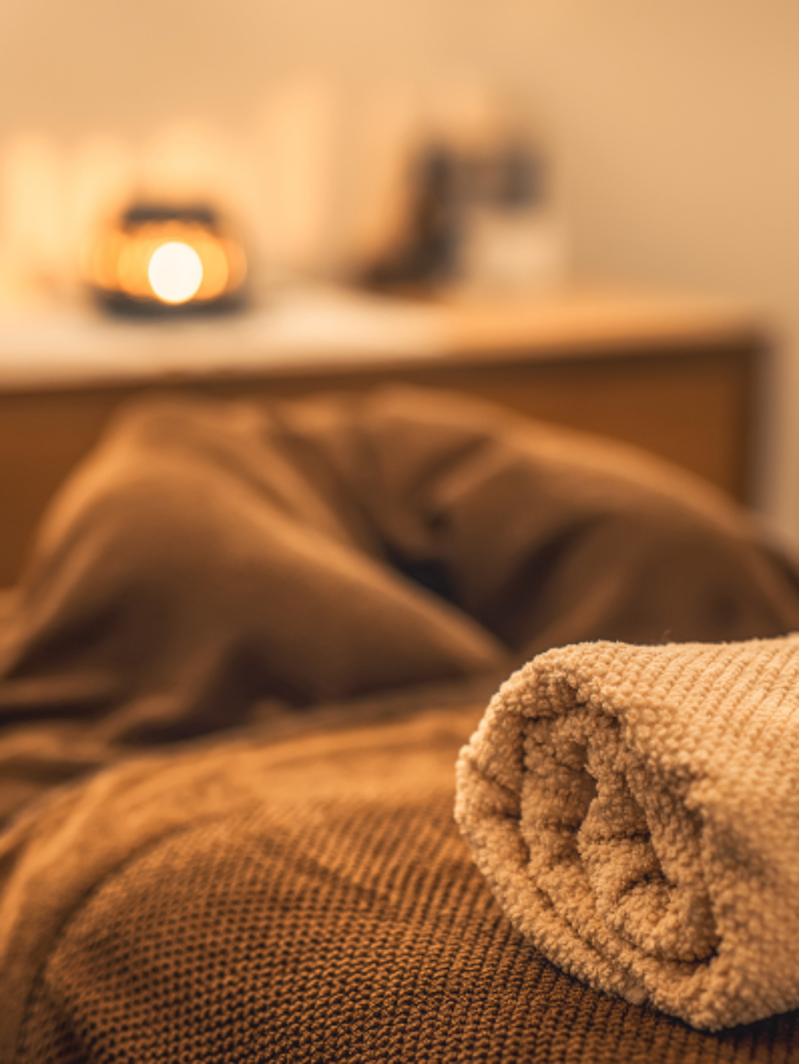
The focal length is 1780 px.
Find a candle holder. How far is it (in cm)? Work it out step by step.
Pixel: (165, 261)
Edge pixels: (83, 261), (245, 263)
Size in the image = √((245 − 83)² + (263 − 261)²) = 162 px
Physical size ≈ 12.0 cm
Depth = focal length × physical size / size in the image = 1780 × 12.0 / 162 = 131.9 cm
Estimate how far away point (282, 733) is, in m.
0.781
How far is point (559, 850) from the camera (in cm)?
64.2
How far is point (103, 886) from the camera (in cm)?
70.4
